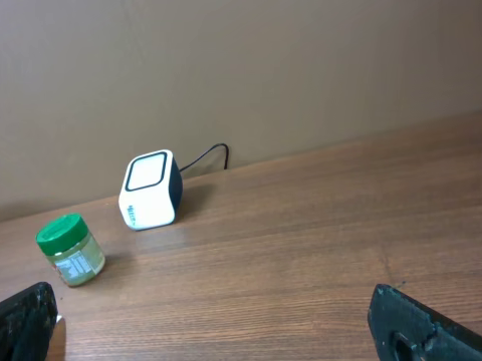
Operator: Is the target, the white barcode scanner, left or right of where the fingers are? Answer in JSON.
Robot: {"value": "left"}
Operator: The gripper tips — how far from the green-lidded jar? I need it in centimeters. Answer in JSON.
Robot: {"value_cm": 38.7}
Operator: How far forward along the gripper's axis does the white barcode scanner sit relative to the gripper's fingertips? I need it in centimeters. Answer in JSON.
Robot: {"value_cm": 40.0}
